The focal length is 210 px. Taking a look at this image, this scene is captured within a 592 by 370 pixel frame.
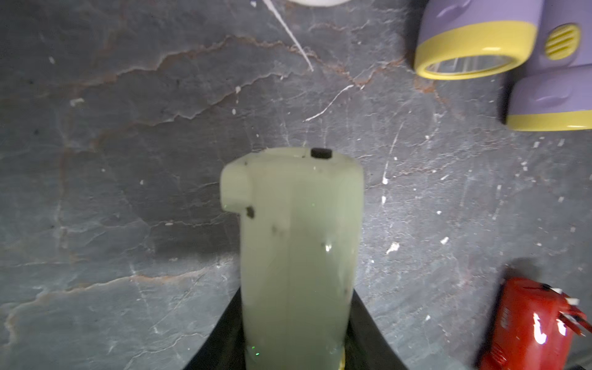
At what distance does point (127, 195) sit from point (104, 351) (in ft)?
0.26

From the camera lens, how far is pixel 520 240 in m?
0.21

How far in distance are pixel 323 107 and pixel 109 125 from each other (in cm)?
9.7

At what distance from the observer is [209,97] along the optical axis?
95mm

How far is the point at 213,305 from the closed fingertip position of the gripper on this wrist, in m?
0.06

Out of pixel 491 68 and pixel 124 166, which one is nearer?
pixel 124 166

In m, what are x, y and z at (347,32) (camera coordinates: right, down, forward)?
(0.027, -0.070, 0.107)

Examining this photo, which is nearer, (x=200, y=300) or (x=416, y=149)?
(x=200, y=300)

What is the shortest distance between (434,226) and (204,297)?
0.17m

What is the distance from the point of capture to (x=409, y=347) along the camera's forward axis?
7.43 inches

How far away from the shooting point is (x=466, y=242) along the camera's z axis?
180mm

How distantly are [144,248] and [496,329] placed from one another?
33.0cm

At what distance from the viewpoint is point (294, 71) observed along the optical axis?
10.4 cm

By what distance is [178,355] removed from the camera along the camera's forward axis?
0.12 metres

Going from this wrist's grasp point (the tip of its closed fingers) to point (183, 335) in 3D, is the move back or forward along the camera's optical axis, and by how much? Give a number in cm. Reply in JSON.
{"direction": "forward", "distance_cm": 2.2}

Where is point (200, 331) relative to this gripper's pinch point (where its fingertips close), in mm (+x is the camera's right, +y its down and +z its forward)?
(-55, 34, 25)

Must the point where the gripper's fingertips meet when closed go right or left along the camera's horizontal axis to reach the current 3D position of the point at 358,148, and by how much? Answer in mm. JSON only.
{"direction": "right", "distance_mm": 37}

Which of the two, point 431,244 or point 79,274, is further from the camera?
point 431,244

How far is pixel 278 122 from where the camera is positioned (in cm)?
10.7

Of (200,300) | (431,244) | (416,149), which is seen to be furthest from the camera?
(431,244)

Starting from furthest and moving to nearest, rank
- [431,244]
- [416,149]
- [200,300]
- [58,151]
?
[431,244], [416,149], [200,300], [58,151]

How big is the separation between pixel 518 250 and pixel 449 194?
0.13 metres

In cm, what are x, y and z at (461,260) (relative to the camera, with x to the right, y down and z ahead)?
(14.7, 6.9, 18.3)

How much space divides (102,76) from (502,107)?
0.800 ft

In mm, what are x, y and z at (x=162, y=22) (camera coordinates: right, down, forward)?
(-54, -59, 84)

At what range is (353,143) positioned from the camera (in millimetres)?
123

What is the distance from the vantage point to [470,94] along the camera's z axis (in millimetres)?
143
